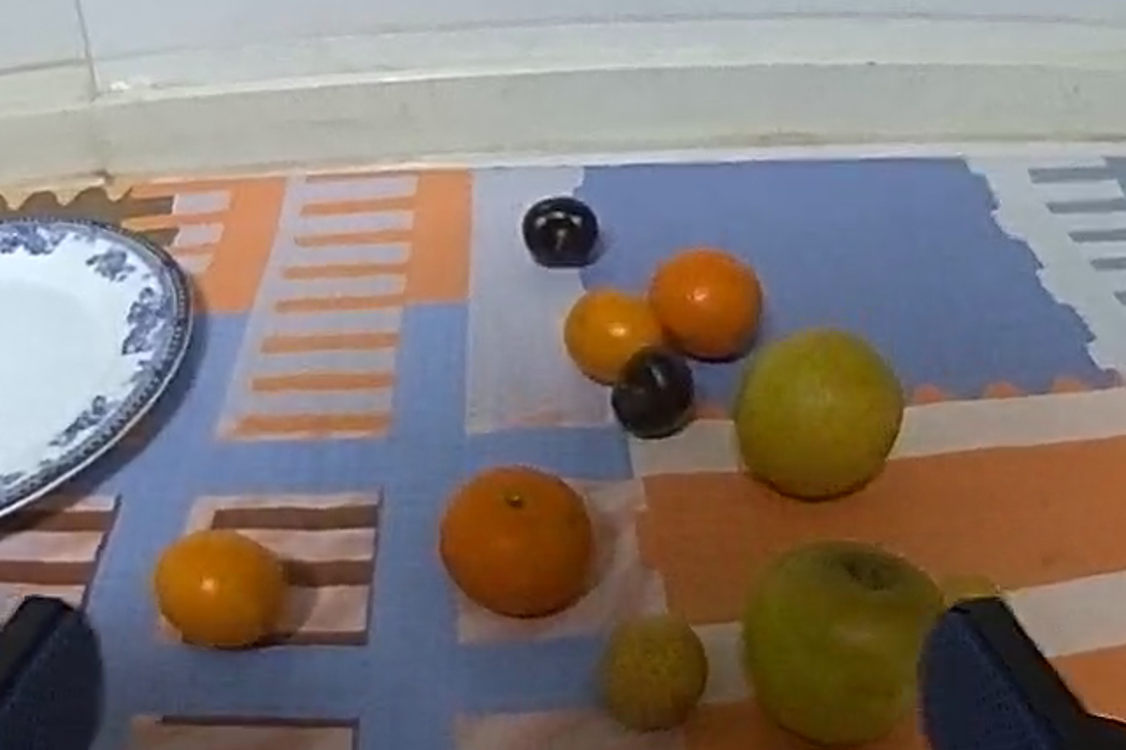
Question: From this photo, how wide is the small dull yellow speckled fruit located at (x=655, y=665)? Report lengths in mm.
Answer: 26 mm

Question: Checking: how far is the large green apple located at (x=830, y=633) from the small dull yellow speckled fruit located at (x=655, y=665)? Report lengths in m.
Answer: 0.044 m

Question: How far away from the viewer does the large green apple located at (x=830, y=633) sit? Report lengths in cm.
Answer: 22.7 cm

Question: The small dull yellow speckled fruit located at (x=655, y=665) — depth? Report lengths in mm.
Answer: 247 mm

